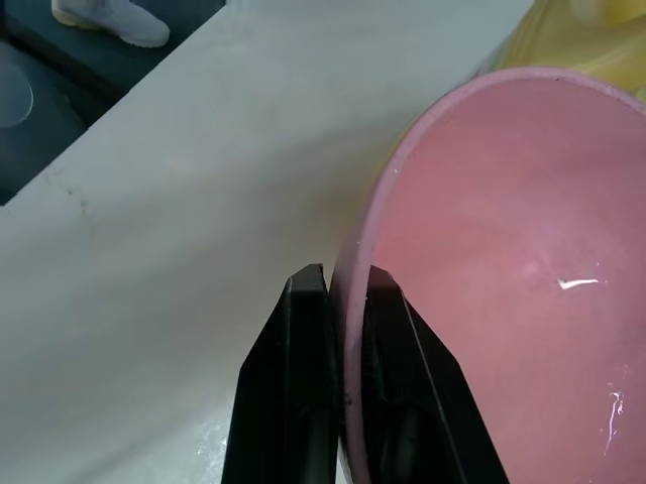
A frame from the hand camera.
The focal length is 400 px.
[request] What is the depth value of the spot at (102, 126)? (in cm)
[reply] approximately 24.6 cm
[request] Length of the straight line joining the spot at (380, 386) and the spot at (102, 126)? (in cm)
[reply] approximately 25.2 cm
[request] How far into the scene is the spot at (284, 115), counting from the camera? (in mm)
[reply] approximately 293 mm
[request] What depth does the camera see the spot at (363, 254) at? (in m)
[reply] approximately 0.071 m
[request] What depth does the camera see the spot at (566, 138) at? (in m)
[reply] approximately 0.113 m
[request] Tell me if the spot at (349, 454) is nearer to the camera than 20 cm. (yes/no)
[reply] yes
